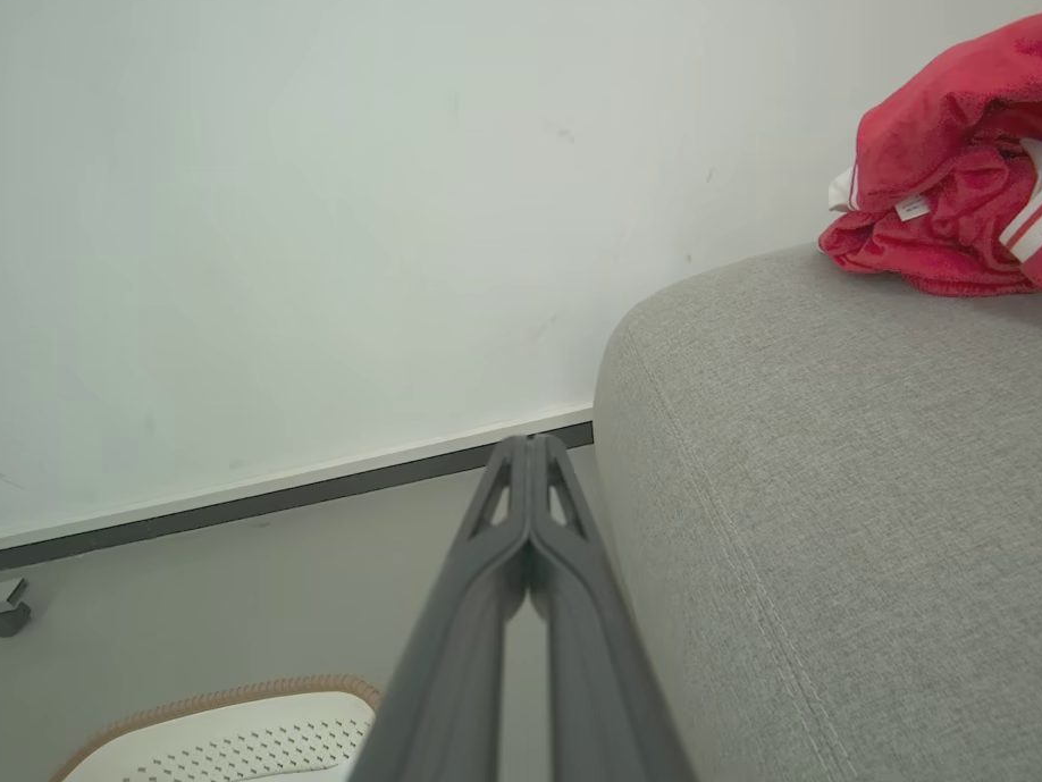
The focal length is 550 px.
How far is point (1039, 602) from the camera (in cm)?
17.5
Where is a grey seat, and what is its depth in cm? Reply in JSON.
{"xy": [890, 477], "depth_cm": 23.4}
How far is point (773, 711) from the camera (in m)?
0.205
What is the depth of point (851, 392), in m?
0.278
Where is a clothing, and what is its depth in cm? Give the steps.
Pixel: (1015, 179)
Edges: (999, 294), (1029, 17)
Size in the image = sqrt((1029 - 999)**2 + (294 - 17)**2) = 279 px
Physical size ~ 13.4 cm
Depth = focal length * physical size / size in the image = 550 * 13.4 / 279 = 26.4 cm
